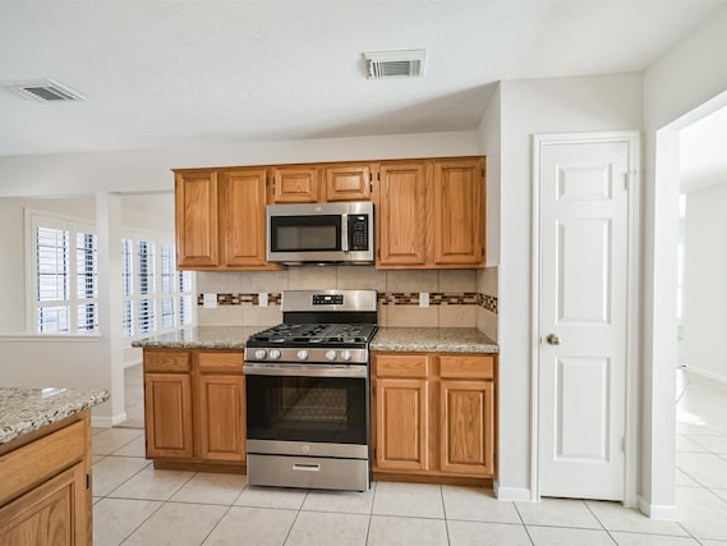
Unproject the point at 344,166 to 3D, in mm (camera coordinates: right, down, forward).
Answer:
(-139, -788, 2681)

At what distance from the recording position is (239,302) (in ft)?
10.4

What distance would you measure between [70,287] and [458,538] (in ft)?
17.5

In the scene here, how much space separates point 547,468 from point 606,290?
1.12 meters

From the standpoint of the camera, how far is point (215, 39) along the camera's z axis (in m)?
1.79

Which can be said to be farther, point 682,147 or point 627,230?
point 682,147

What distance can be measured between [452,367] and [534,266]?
792 mm

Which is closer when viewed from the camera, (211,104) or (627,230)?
(627,230)

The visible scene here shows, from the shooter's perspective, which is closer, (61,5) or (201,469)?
(61,5)

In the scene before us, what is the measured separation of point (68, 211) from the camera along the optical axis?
4.69 m

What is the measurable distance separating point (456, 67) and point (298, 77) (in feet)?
3.01

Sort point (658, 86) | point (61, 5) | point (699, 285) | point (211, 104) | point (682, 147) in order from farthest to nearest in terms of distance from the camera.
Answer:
point (699, 285) > point (682, 147) > point (211, 104) > point (658, 86) > point (61, 5)

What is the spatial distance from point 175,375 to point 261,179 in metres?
1.53

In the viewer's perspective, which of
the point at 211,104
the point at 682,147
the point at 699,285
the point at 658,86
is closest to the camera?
the point at 658,86

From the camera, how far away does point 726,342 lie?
436cm

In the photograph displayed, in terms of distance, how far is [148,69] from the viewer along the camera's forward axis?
2.06 meters

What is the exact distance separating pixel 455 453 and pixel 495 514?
37cm

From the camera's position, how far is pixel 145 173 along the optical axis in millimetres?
3291

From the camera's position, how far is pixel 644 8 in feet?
5.07

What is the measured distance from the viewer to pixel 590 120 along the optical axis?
208 cm

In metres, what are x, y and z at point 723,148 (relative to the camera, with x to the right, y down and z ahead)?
(3.35, -1.15, 3.25)

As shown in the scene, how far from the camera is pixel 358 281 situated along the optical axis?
9.90ft

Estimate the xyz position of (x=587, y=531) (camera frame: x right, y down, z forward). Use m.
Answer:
(1.19, 1.37, 1.88)
